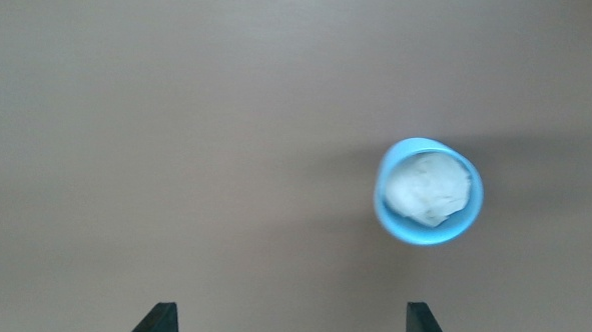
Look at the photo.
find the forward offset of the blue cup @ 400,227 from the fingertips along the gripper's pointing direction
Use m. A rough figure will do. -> 0.15
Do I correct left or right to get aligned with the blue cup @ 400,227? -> right
